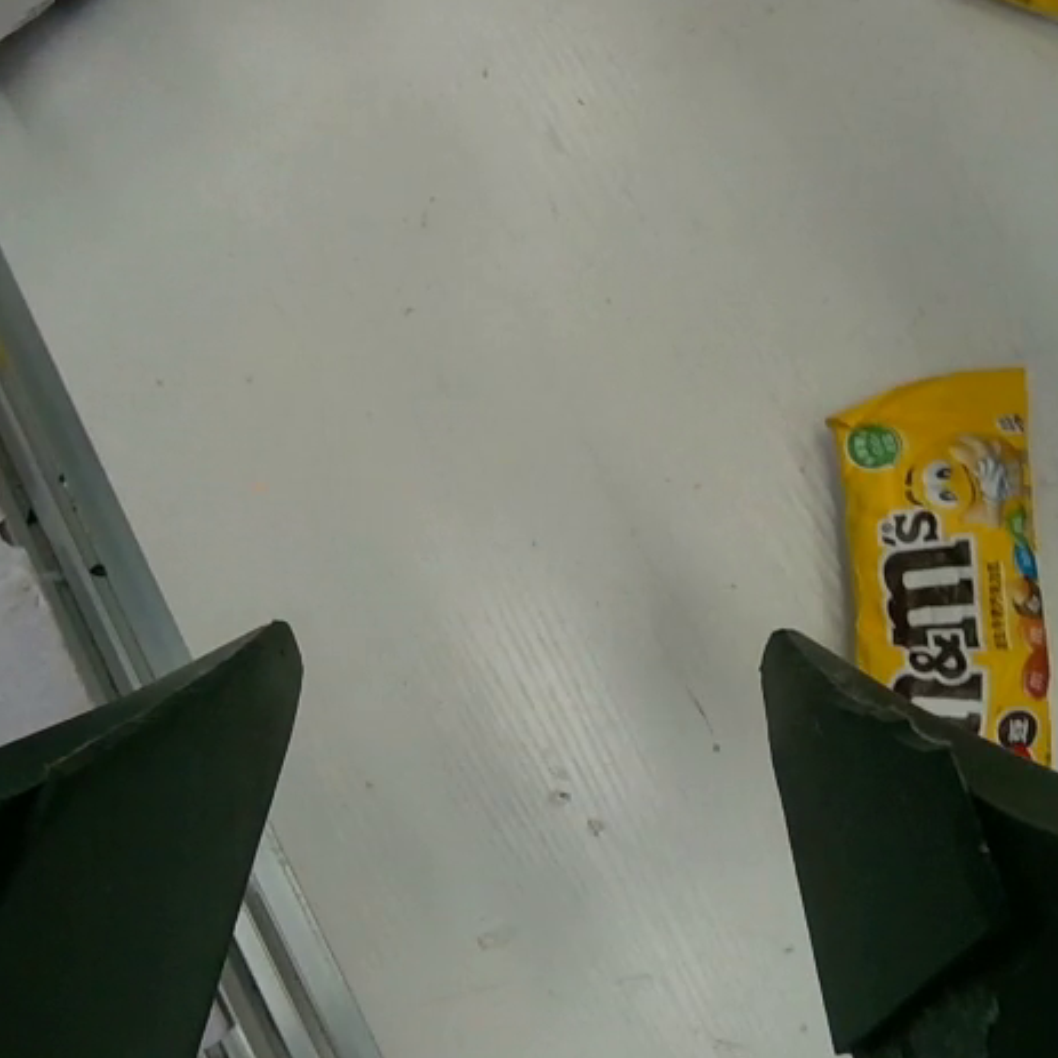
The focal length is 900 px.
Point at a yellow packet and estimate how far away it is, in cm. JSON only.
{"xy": [935, 451], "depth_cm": 26.1}
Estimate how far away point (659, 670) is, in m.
0.295
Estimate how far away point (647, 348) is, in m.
0.301
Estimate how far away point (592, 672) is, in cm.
29.9
